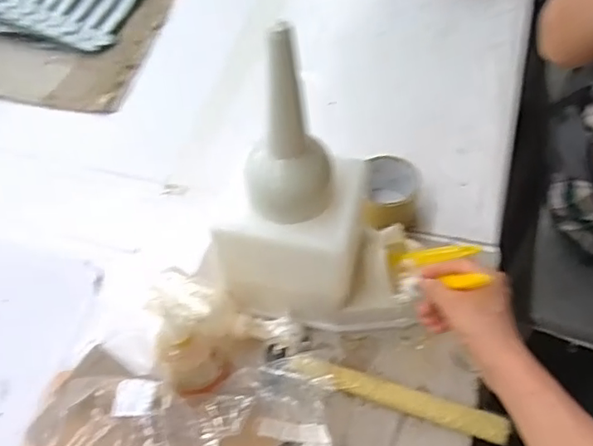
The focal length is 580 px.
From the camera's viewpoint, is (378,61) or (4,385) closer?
(4,385)

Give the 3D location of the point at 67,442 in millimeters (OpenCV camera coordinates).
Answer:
(-241, 230, 585)

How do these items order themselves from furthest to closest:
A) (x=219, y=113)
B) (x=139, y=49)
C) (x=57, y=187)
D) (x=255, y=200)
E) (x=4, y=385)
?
(x=139, y=49) > (x=219, y=113) > (x=57, y=187) > (x=4, y=385) > (x=255, y=200)

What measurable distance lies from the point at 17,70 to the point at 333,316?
699mm

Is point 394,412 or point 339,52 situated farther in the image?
point 339,52

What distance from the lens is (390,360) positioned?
0.66 m

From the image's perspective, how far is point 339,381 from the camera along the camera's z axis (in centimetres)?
62.0

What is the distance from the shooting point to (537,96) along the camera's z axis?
1174mm

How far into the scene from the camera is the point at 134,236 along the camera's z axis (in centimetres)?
77.4

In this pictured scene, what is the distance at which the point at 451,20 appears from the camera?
3.378 ft

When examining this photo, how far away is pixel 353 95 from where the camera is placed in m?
0.98

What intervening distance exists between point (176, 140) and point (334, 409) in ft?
1.59

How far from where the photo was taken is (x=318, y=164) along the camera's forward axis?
1.873ft

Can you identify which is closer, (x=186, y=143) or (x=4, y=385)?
(x=4, y=385)

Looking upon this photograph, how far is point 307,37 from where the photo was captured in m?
1.07

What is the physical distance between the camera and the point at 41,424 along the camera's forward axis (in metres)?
0.60

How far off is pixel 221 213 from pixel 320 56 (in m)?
0.40

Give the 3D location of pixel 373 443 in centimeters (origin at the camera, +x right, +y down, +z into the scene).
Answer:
(8.1, 23.2, 59.1)

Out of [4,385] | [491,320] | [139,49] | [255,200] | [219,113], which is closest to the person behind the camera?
[491,320]

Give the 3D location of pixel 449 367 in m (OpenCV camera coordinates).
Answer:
(0.172, 0.163, 0.643)

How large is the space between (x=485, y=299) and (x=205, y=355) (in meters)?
0.29

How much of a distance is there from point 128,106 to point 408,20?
0.50 metres

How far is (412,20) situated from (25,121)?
664mm
